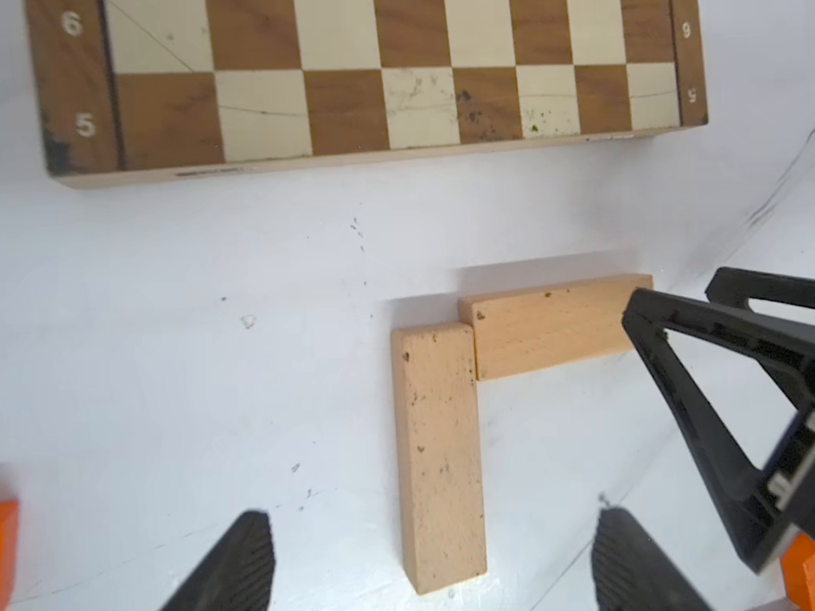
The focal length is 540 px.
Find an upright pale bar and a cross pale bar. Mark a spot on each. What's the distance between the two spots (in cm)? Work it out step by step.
Upright pale bar: at (442, 459), depth ≈ 19.7 cm
Cross pale bar: at (545, 330), depth ≈ 21.7 cm
Gap in the image plane ≈ 5.9 cm
Depth gap = 21.7 − 19.7 = 2.0 cm
Straight-line distance = √(gap in the image plane² + depth gap²) = √(5.9² + 2.0²) = 6.2 cm
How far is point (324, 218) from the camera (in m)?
0.198
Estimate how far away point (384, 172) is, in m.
0.207
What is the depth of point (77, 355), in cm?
16.9
